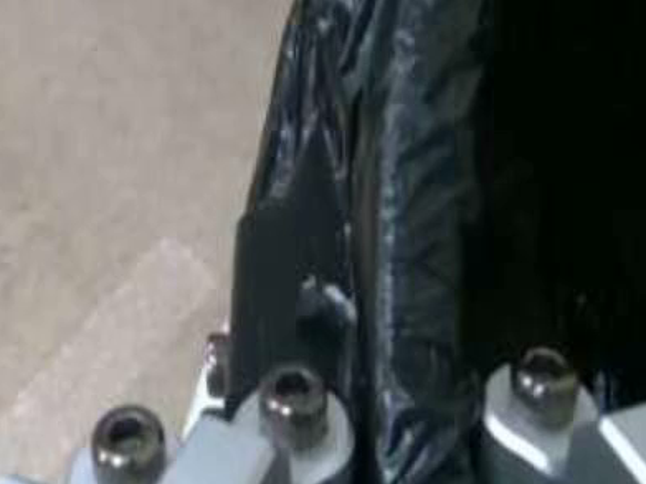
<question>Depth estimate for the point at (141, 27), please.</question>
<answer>552 mm or so.</answer>
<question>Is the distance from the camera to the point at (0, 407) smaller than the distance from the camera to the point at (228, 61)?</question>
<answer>yes</answer>
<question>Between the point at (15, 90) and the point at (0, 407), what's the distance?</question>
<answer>About 180 mm.</answer>
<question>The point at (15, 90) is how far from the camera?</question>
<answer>That's 535 mm.</answer>
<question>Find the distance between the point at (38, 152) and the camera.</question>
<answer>The depth is 510 mm.</answer>
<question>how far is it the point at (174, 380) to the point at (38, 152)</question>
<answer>The distance is about 158 mm.</answer>
